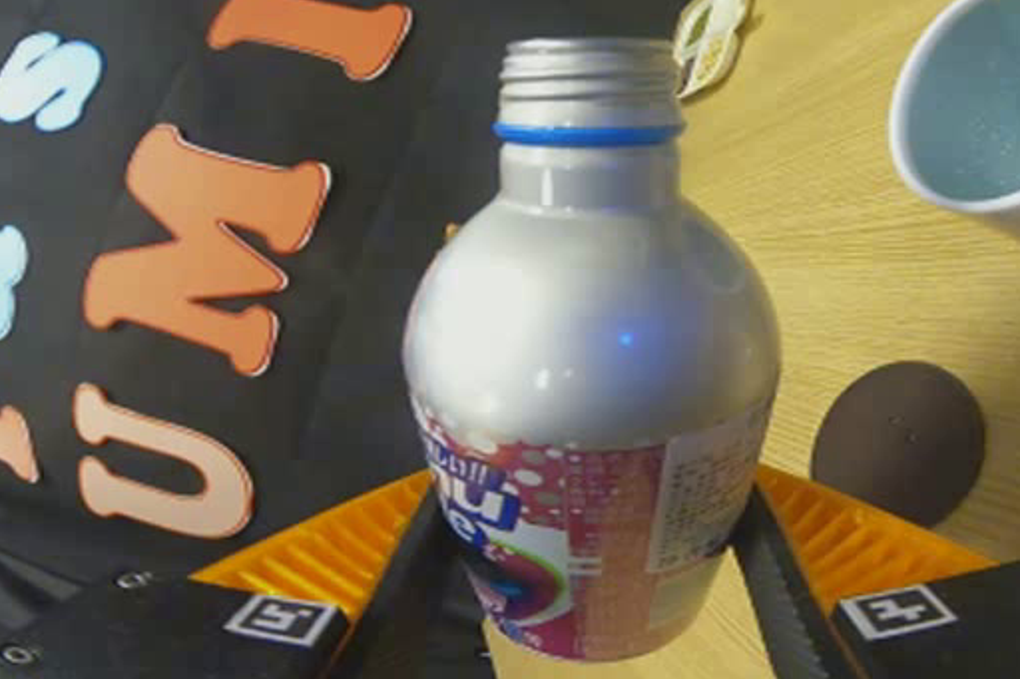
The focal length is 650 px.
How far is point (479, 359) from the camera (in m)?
0.09
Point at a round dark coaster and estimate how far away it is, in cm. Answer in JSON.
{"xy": [903, 433], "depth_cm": 19.3}
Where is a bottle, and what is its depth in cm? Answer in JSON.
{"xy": [594, 357], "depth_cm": 8.9}
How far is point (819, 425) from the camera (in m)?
0.24
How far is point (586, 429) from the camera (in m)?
0.09
